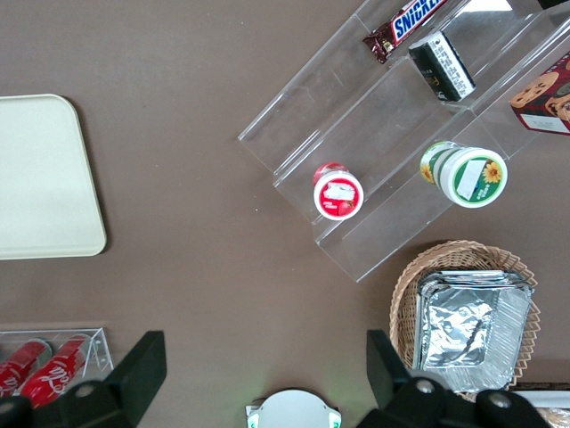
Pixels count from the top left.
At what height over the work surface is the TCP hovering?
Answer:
41 cm
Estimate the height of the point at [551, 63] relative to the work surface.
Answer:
14 cm
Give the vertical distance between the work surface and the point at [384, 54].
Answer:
4 cm
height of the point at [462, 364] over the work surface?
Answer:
9 cm
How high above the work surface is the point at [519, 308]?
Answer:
8 cm
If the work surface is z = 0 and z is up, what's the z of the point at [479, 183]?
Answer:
23 cm
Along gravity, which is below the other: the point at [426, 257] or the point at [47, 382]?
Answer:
the point at [426, 257]
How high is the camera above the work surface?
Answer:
54 cm
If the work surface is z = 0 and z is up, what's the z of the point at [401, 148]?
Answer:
0 cm
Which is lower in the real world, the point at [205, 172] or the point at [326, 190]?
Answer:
the point at [205, 172]
